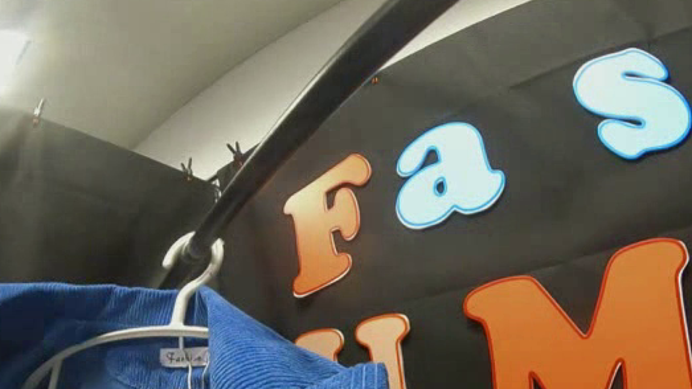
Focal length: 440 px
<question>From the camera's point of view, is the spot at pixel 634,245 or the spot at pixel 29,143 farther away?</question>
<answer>The spot at pixel 29,143.</answer>
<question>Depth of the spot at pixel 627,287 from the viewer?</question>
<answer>About 49.0 centimetres.</answer>
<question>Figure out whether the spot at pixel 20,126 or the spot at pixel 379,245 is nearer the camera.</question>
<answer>The spot at pixel 379,245.</answer>
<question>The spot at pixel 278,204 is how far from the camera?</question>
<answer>About 110.3 centimetres.</answer>
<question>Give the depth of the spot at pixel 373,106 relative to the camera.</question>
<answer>About 100.7 centimetres.</answer>
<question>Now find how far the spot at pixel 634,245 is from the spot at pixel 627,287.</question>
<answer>About 6.9 centimetres.</answer>
